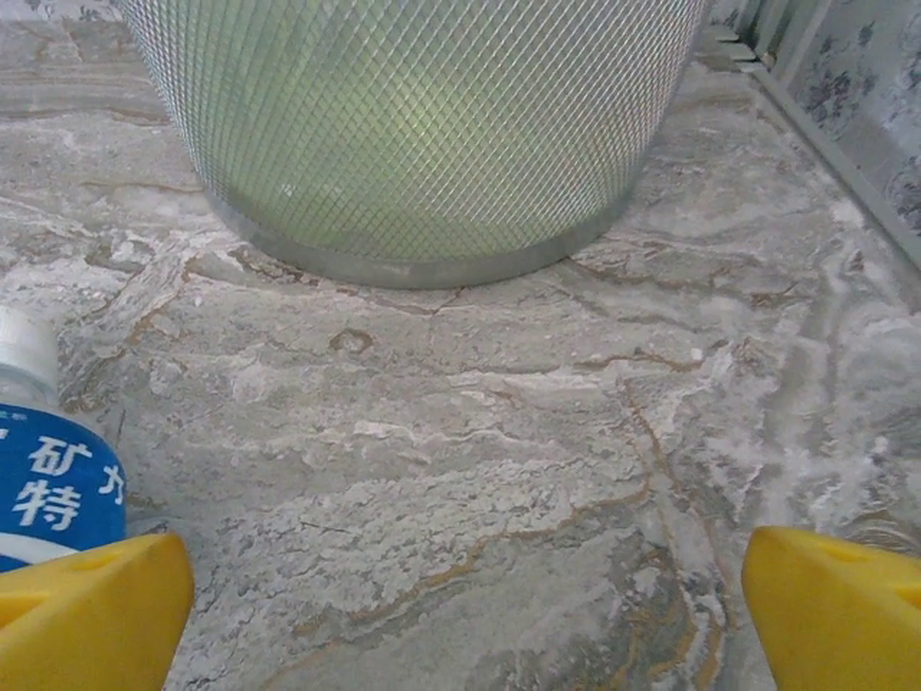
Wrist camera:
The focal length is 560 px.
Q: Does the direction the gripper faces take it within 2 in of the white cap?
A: no
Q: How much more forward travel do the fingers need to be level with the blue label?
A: 1.1 in
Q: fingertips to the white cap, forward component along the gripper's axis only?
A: 2.5 in
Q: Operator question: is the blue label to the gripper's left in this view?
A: yes
